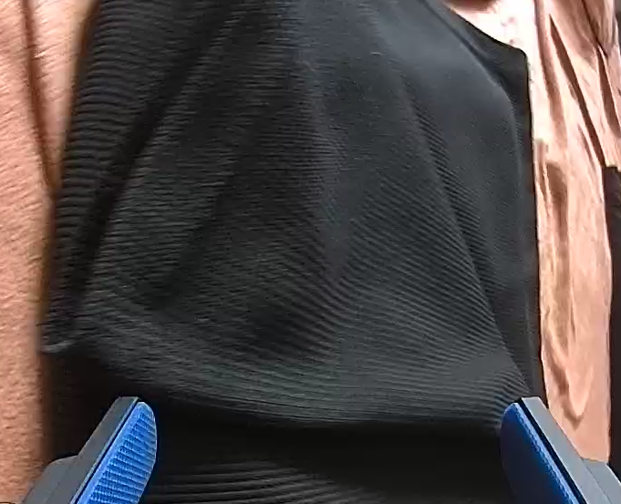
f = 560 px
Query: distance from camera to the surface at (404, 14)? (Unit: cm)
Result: It's roughly 26.6 centimeters from the lens.
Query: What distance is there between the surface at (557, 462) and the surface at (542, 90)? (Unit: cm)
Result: They're about 43.0 centimeters apart.
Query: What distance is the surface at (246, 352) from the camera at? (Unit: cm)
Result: About 14.2 centimeters from the camera.
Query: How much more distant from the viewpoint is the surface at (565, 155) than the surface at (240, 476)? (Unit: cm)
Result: 28.3 centimeters farther.
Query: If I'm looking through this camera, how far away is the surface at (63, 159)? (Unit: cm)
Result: Maybe 14.4 centimeters.
